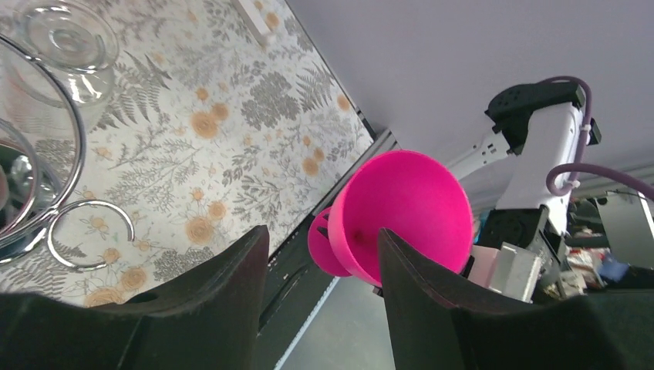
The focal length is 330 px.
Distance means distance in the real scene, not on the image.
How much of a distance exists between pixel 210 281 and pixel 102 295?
15.87 inches

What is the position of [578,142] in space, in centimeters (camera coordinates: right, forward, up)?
(31.2, 41.0, 5.8)

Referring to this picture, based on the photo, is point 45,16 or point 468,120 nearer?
point 45,16

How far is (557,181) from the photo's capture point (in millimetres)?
365

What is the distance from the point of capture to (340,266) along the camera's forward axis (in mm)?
342

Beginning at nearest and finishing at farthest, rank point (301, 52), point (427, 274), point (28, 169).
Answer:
point (427, 274), point (28, 169), point (301, 52)

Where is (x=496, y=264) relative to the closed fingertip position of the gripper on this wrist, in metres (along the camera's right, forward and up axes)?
(0.121, 0.085, -0.035)

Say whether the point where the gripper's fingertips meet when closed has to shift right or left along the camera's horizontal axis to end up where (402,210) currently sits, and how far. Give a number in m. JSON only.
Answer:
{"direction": "right", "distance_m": 0.053}

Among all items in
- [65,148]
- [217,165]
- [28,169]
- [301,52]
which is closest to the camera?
[28,169]

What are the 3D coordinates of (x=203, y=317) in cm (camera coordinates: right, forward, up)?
(-2.7, 7.0, -2.7)

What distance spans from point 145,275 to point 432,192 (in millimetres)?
386

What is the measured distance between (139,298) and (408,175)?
174 millimetres

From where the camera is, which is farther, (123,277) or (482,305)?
(123,277)

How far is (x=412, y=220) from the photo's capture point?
227mm

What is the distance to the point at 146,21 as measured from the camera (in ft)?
1.688

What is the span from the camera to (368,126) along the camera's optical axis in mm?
872

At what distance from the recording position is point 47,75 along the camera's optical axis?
0.685ft

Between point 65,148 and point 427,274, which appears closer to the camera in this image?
point 427,274

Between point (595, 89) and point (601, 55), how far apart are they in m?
0.062

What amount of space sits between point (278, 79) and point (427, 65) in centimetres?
34.3

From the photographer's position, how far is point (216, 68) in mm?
580

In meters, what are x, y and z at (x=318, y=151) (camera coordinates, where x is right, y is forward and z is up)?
(-0.021, 0.701, 0.078)

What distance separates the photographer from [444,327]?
65 millimetres

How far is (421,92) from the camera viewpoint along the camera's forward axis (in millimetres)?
796

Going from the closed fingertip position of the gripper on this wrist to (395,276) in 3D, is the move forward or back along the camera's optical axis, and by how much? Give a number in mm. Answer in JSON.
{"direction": "back", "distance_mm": 40}

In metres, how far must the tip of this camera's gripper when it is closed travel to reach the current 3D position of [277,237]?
0.442

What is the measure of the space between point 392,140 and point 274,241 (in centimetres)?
48.0
